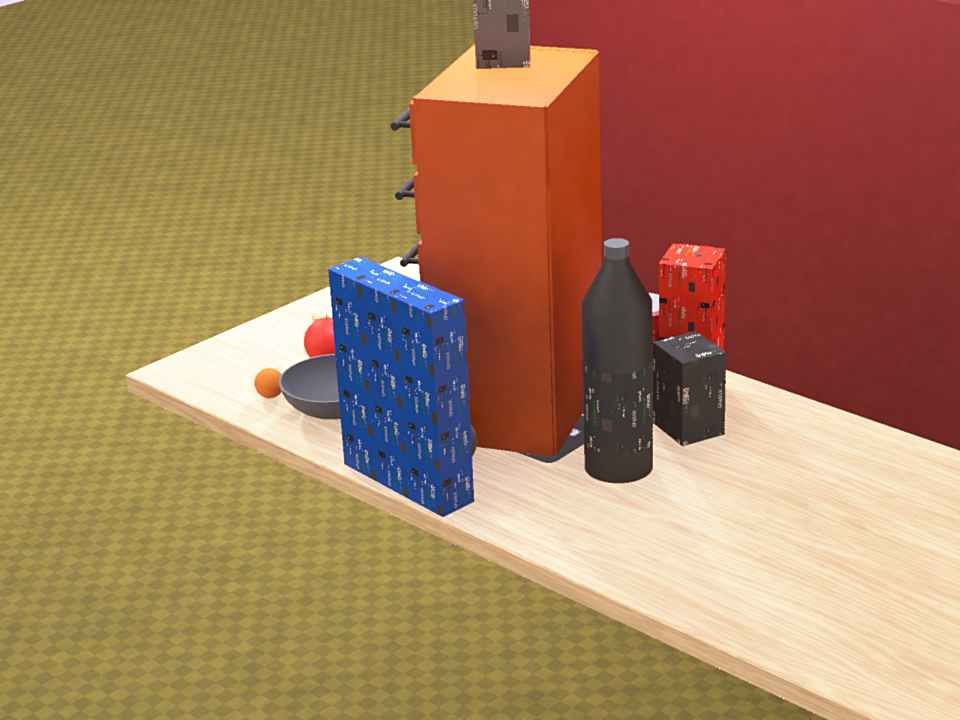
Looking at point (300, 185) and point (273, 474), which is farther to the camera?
point (300, 185)

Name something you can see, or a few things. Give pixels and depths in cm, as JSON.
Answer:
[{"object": "box", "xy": [403, 384], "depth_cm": 231.2}]

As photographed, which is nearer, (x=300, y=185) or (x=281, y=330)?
(x=281, y=330)

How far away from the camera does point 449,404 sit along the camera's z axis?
2.290 meters

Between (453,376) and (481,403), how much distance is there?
197 mm

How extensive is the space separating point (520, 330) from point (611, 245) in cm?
18.2

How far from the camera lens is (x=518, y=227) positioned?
234.1 centimetres

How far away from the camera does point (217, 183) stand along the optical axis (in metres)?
5.351

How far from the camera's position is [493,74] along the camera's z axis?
2.385m

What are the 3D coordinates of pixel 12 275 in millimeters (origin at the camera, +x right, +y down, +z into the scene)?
(-1186, -214, 4813)

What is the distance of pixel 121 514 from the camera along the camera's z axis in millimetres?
3711

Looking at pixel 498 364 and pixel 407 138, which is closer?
pixel 498 364

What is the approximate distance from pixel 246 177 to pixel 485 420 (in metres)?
3.041

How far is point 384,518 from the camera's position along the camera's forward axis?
365.7 cm

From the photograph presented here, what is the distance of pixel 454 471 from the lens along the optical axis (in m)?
2.332

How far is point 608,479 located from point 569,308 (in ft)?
0.750

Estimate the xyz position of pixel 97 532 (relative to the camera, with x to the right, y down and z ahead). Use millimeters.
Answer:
(-737, 332, 3653)

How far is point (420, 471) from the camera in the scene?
92.39 inches
